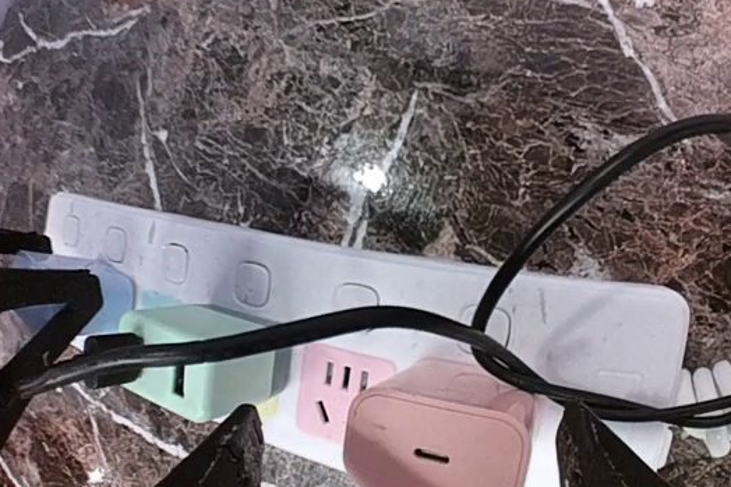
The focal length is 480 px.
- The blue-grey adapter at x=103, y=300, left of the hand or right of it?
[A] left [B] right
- A
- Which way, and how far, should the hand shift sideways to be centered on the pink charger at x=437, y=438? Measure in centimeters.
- right 0.6 cm
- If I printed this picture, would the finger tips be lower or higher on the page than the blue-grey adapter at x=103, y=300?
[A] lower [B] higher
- A
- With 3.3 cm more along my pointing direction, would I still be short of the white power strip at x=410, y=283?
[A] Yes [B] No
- A
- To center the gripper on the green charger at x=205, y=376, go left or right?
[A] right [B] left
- B
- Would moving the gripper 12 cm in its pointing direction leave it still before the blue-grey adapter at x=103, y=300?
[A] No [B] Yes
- A
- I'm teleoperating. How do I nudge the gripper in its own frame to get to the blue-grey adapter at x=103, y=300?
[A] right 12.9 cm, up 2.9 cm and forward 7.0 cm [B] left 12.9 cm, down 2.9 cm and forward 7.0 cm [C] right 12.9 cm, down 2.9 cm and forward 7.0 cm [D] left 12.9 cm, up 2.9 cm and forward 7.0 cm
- B
